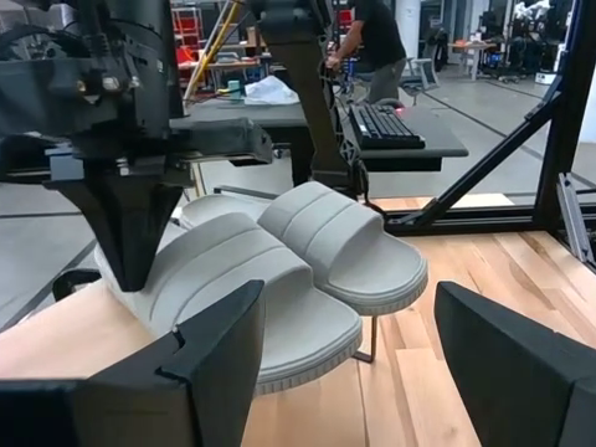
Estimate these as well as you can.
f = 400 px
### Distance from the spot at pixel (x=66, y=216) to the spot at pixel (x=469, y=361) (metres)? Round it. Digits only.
3.32

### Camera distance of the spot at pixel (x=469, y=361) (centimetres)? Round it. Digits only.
9

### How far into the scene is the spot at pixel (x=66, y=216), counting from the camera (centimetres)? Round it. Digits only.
294

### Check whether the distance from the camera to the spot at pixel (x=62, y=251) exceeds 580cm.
no

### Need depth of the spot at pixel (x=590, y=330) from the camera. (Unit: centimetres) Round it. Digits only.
47

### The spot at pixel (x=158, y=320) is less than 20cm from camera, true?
no

